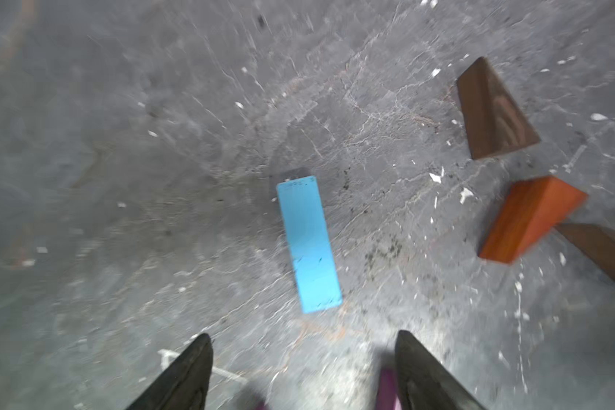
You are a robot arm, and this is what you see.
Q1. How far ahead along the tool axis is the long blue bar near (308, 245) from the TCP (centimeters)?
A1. 8.0cm along the approach axis.

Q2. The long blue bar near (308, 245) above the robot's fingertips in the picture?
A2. Yep.

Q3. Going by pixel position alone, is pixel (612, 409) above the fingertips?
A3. Nope.

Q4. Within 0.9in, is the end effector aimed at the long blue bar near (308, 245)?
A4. Yep.

